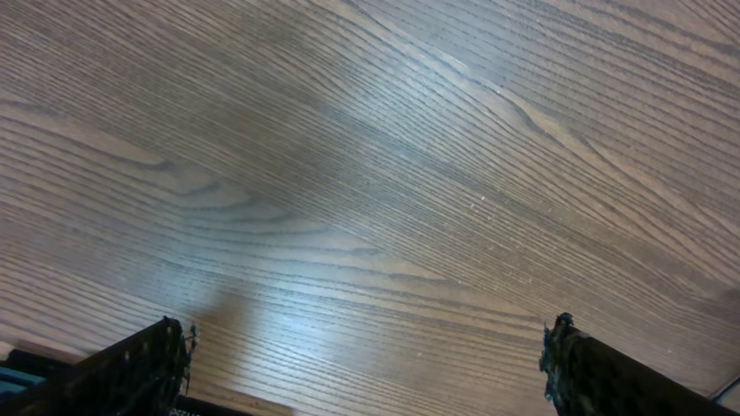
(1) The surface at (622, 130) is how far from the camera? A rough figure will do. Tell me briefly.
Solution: Somewhere near 318 millimeters.
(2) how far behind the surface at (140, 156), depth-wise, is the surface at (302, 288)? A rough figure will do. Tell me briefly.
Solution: Looks like 47 millimeters.
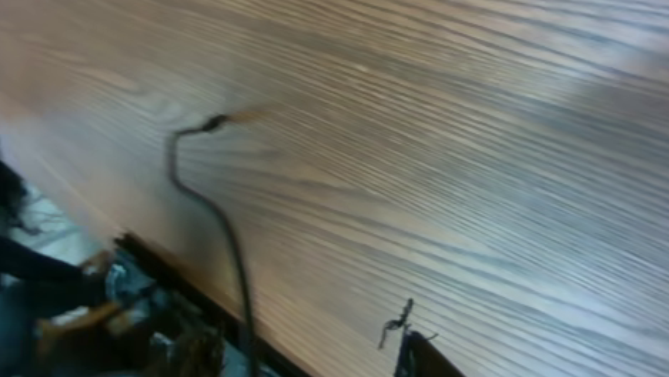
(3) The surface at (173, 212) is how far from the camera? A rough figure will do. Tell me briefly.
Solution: Somewhere near 474 millimeters.
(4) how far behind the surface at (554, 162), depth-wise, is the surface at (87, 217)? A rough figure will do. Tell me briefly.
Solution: Looks like 391 millimeters.
